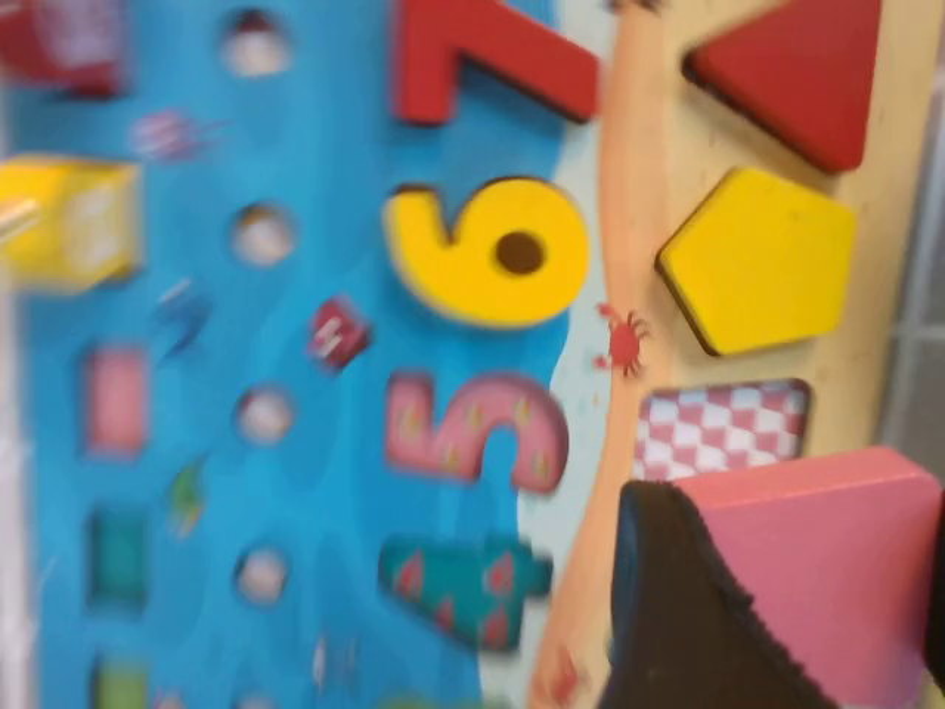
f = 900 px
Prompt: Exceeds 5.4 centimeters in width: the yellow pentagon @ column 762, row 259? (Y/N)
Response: N

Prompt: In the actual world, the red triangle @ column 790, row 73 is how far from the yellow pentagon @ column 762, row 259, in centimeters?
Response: My estimate is 3.3 centimeters.

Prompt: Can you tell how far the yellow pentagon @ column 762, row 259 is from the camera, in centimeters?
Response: 17.0 centimeters, roughly.

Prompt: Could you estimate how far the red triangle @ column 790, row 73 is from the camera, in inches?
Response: About 6.3 inches from the camera.

